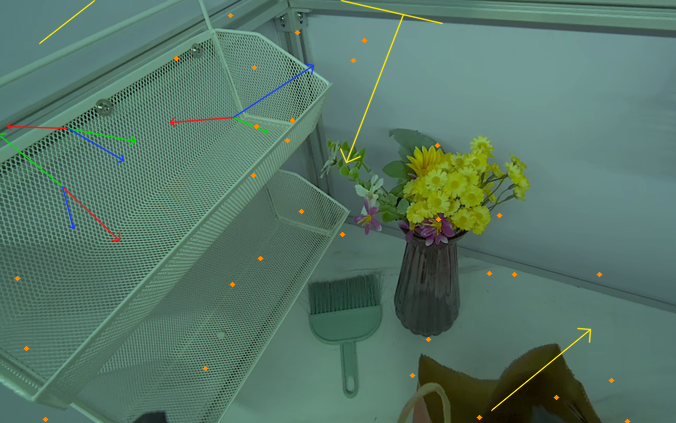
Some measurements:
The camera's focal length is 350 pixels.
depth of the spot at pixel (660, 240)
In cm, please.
48
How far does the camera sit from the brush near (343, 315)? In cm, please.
58
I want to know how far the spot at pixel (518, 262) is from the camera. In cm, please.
62
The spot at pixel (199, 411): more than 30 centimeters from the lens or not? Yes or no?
Yes
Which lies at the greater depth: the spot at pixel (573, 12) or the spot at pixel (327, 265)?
spot at pixel (327, 265)
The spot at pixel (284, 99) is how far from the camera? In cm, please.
42
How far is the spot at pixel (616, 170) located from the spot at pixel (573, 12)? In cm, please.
21
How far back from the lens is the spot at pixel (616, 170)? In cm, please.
45
